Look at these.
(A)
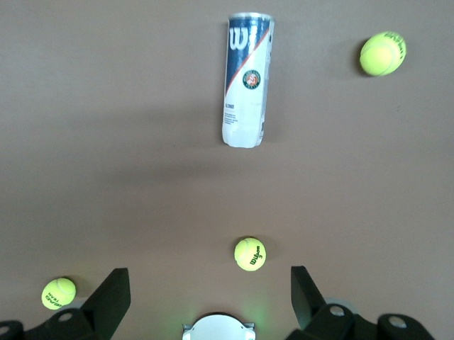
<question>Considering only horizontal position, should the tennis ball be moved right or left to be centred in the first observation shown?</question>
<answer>left</answer>
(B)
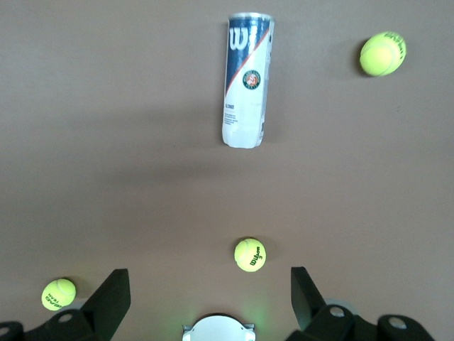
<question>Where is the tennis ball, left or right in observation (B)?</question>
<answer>right</answer>
